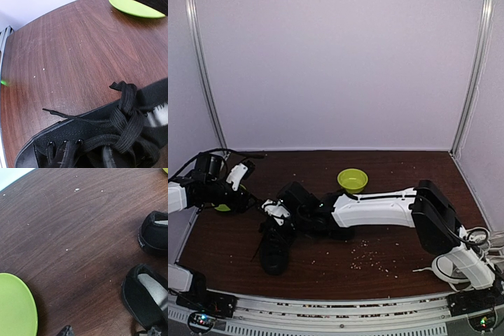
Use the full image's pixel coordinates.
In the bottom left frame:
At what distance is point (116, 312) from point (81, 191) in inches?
9.68

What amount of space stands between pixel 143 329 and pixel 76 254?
6.26 inches

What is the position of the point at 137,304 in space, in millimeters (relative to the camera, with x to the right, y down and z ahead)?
(65, 66, 171)

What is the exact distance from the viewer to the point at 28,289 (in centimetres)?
22.6

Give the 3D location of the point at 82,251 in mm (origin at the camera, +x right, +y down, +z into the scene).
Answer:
(-3, -1, 252)

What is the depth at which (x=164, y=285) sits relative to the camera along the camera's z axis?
15.4cm

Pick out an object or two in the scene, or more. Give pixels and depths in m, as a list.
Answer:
- green plate (5, 314): 0.231 m

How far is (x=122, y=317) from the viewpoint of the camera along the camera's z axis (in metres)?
0.201

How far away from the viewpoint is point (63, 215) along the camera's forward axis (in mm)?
289

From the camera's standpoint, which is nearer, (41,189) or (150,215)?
(150,215)

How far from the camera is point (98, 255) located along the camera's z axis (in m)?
0.244

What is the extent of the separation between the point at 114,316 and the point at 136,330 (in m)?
0.040

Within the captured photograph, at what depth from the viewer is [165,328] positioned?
13.8cm

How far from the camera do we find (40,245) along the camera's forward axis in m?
0.272

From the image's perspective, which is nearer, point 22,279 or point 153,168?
point 22,279

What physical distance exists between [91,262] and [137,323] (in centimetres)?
11.9

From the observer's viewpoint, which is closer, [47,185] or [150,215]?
[150,215]

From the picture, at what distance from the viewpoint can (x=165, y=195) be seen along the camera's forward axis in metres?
0.267
